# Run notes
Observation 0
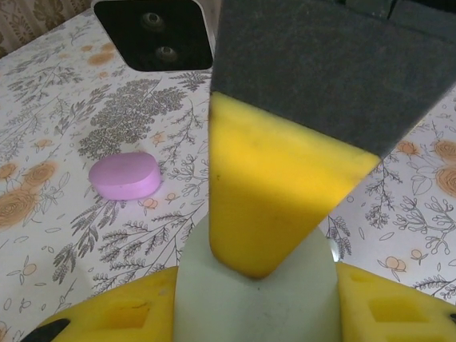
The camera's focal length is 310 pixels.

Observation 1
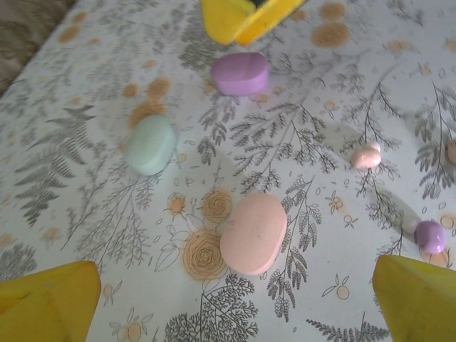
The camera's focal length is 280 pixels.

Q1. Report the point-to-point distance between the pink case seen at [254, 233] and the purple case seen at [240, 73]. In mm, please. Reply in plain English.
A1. ~159 millimeters

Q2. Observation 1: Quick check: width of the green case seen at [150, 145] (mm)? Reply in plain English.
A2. Approximately 45 millimeters.

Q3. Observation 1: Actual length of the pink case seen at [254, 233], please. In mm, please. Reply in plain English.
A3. Maybe 58 millimeters.

